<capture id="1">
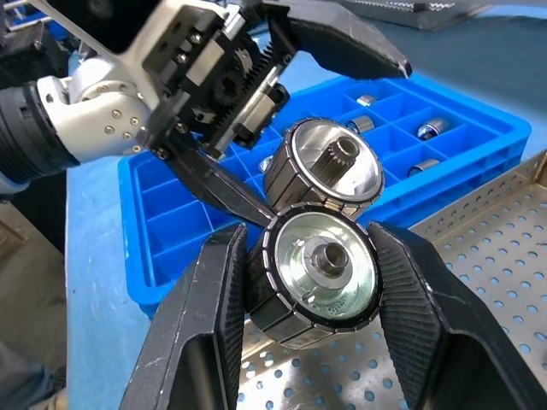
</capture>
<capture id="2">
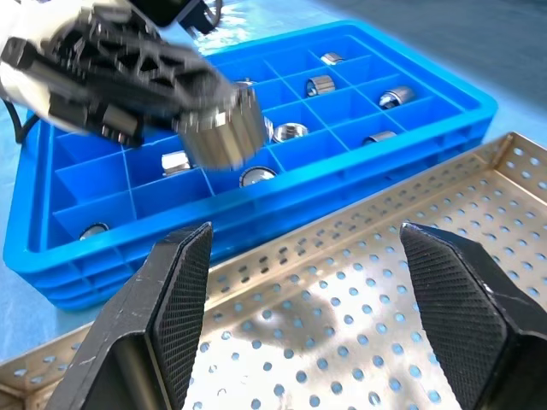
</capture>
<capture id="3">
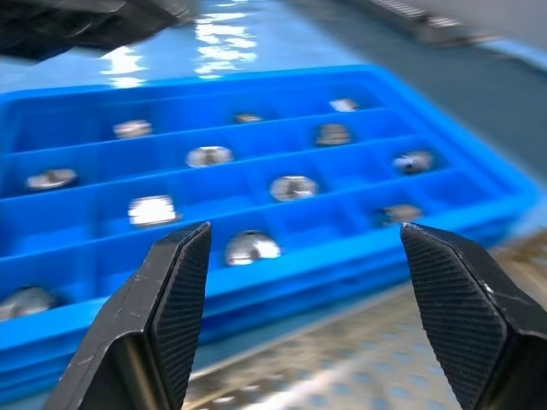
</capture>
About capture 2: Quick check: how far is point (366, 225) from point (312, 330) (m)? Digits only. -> 0.085
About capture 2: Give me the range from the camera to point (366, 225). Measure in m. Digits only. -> 0.239
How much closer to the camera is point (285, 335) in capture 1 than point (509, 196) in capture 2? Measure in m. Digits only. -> 0.169
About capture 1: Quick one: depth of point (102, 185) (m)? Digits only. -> 0.434
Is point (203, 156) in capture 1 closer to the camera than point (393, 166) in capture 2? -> Yes
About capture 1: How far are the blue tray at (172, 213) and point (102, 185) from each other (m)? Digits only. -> 0.185
